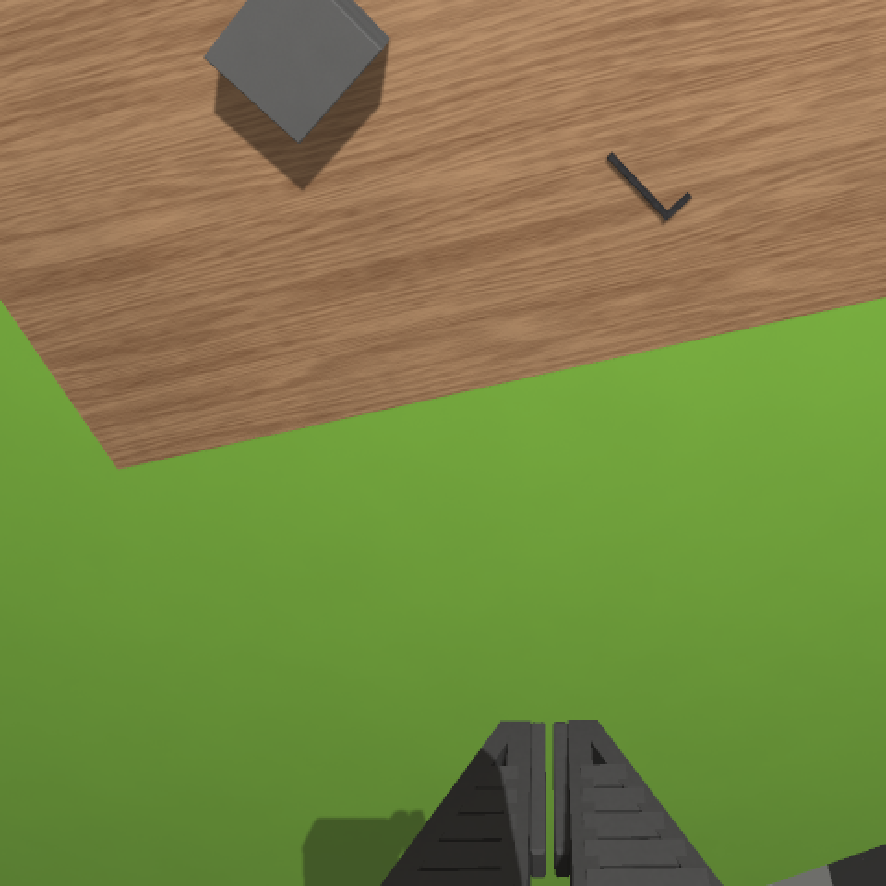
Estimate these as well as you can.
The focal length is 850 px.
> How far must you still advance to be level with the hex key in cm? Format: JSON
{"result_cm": 29.9}
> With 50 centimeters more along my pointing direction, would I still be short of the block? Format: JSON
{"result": false}
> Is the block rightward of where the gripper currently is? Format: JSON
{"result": false}
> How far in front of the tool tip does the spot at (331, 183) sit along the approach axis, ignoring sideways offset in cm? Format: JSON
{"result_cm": 30.1}
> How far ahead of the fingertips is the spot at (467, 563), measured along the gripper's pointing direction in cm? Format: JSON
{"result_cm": 30.3}
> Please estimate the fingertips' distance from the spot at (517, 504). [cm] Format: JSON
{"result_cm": 36.6}
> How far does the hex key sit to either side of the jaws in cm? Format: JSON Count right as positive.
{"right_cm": 4.5}
